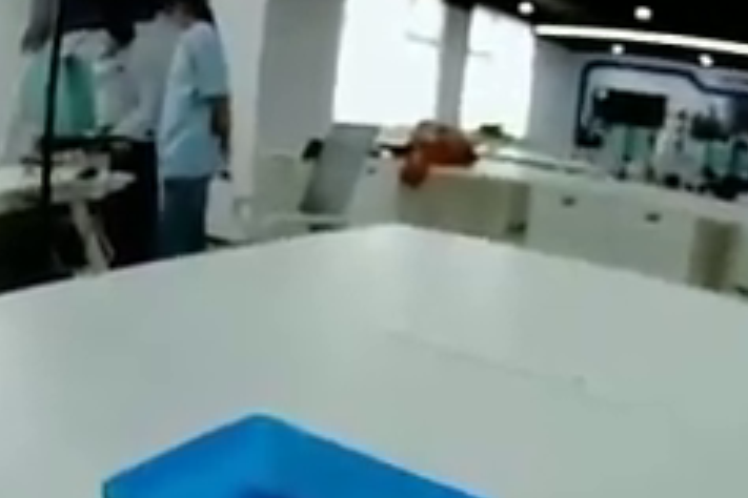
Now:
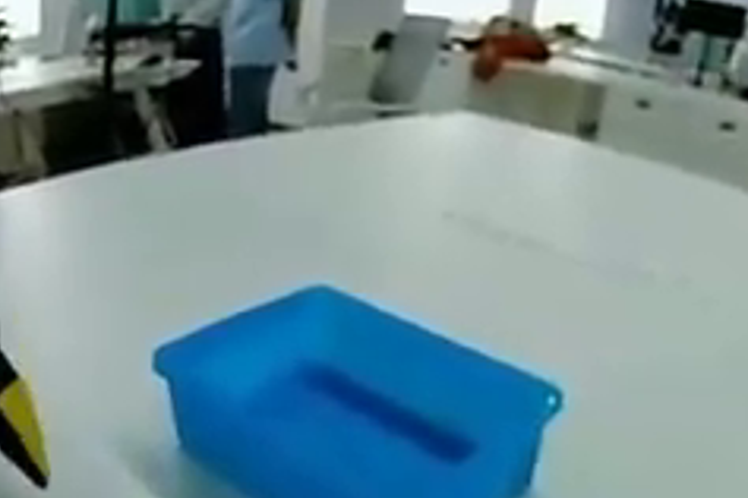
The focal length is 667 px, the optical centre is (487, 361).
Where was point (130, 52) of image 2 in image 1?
[67, 163]
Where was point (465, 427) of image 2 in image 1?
out of view
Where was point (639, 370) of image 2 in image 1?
[573, 476]
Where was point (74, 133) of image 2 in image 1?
[12, 244]
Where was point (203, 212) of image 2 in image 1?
[142, 335]
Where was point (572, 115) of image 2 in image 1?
[500, 217]
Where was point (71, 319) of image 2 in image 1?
[18, 446]
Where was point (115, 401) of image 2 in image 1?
out of view
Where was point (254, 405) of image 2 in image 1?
out of view
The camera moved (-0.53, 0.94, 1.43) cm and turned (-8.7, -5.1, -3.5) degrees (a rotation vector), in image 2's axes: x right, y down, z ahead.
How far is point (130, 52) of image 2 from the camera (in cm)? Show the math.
In image 1: (67, 163)
Lens distortion: too large to triangulate
Estimated depth ≈ 192.5 cm
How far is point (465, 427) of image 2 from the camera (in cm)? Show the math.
In image 1: out of view, so can't triangulate
Estimated depth ≈ 33.9 cm
